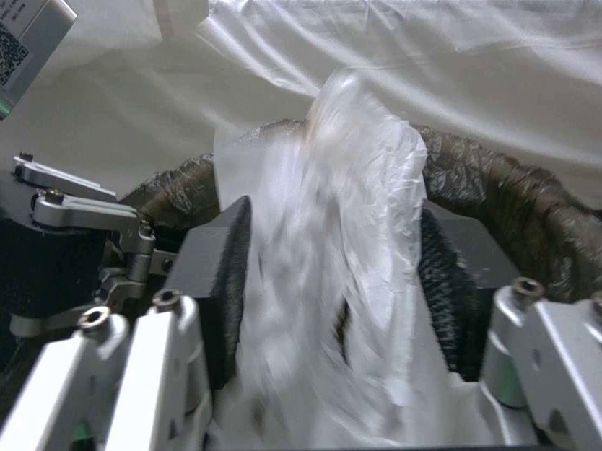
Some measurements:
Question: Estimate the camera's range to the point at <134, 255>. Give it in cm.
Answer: 17.0cm.

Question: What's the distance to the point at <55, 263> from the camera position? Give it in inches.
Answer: 5.2in.

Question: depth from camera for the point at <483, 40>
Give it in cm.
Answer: 40.0cm.

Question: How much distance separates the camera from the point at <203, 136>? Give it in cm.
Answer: 40.7cm.

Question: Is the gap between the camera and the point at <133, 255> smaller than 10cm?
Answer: No.

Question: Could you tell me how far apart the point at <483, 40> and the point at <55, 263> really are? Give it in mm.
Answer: 442mm.

